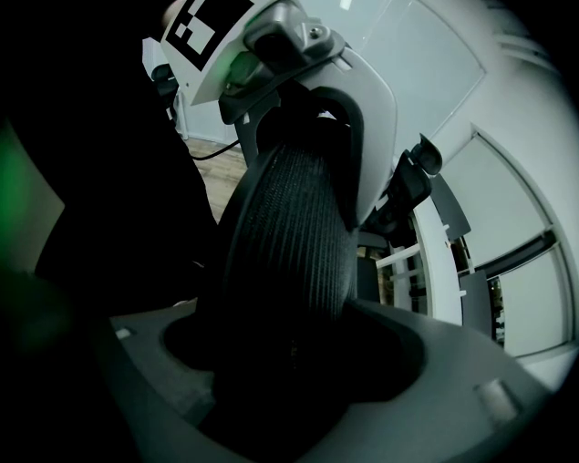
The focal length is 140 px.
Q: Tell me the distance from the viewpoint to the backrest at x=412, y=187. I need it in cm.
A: 75.0cm
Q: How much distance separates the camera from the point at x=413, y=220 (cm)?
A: 84.0cm
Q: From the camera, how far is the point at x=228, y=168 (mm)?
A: 1503mm
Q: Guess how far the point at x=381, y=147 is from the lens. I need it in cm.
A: 6.2cm
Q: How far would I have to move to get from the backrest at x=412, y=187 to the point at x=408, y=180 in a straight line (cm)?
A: 8.4cm
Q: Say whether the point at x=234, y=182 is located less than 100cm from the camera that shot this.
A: no
